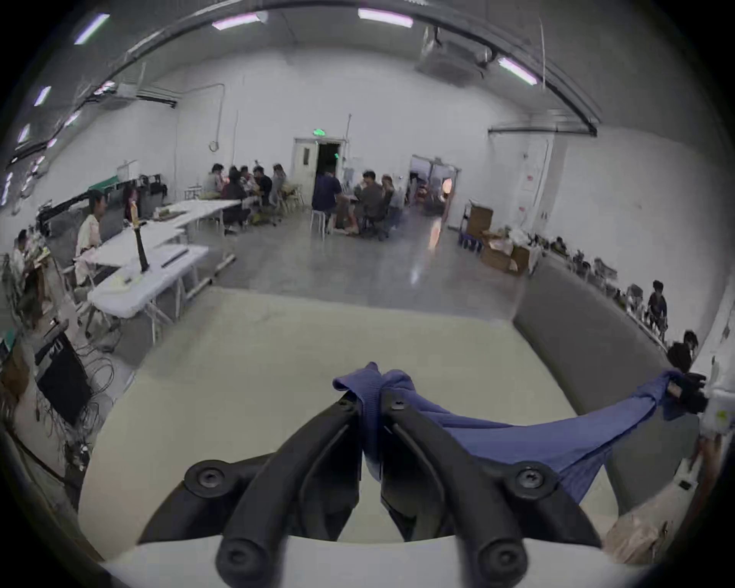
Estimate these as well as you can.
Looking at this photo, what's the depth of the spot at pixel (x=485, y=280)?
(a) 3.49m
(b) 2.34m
a
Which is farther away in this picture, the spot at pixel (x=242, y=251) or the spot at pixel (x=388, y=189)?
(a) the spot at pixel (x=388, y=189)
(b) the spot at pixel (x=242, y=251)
a
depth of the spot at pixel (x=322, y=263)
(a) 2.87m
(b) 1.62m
a
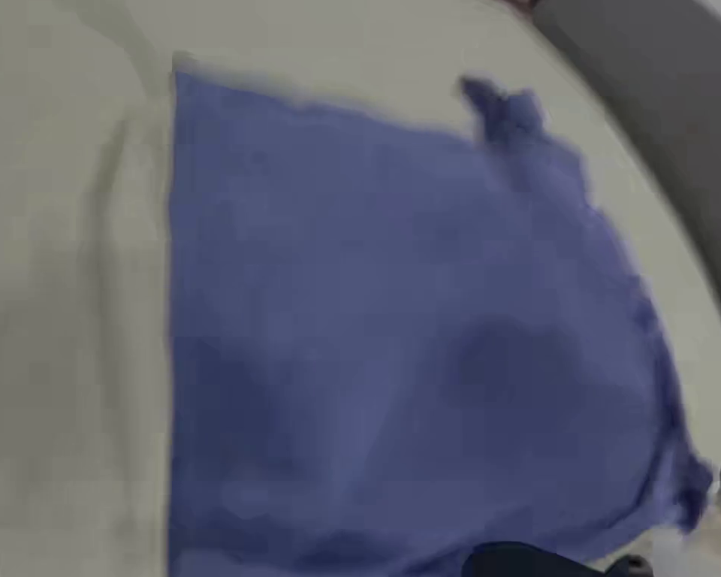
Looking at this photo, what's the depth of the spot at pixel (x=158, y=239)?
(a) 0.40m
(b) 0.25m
b
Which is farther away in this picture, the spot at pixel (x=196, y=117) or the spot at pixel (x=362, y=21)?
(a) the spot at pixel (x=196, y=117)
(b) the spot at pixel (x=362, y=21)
b
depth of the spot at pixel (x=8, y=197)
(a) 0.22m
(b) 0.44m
a
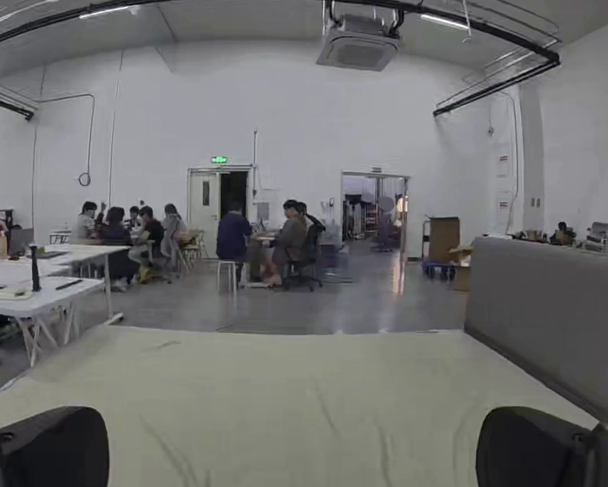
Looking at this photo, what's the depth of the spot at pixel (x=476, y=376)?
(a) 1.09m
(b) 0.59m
a
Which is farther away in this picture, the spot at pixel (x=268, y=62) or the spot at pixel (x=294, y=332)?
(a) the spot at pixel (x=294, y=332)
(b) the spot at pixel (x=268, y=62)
b
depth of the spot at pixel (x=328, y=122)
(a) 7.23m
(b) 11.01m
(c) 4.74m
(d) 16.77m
a
